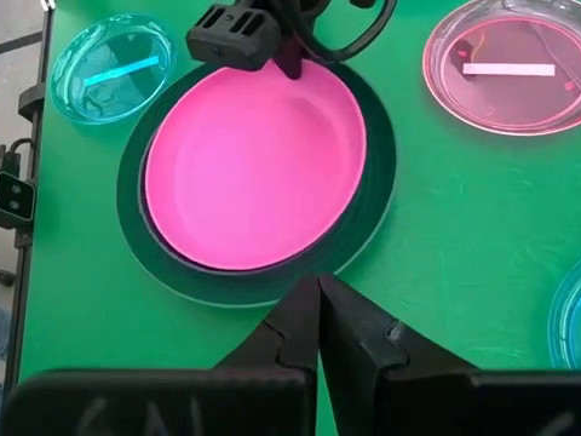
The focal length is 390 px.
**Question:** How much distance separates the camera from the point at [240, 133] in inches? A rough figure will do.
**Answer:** Approx. 14 inches.

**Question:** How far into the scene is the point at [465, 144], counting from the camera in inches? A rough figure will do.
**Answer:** Approx. 13 inches.

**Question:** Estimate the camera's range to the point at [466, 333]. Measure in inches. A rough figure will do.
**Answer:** Approx. 11 inches.

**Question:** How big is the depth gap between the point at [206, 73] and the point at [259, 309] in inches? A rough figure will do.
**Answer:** Approx. 2 inches.

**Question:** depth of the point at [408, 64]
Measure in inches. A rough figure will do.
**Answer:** Approx. 15 inches.

